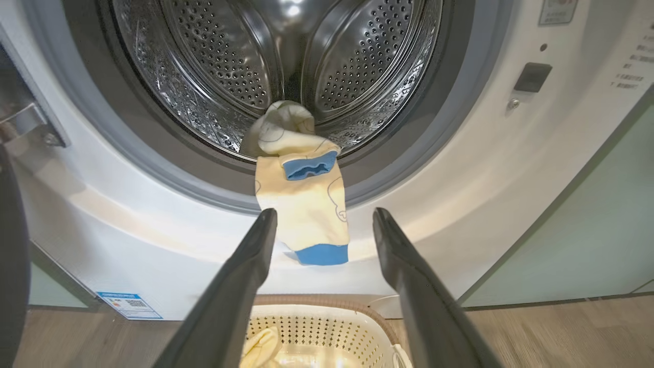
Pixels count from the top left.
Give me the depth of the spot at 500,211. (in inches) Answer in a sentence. The camera is separated from the spot at 500,211 by 10.3 in.
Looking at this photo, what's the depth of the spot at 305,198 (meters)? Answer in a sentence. The z-distance from the camera to the spot at 305,198 is 0.261 m.
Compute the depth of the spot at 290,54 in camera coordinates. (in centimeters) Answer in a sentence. In camera coordinates, the spot at 290,54 has a depth of 47.5 cm.
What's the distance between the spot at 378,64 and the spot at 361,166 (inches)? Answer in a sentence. Between the spot at 378,64 and the spot at 361,166, the distance is 11.8 in.
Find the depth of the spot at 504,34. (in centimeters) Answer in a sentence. The spot at 504,34 has a depth from the camera of 16.4 cm.
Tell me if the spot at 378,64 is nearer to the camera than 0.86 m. yep
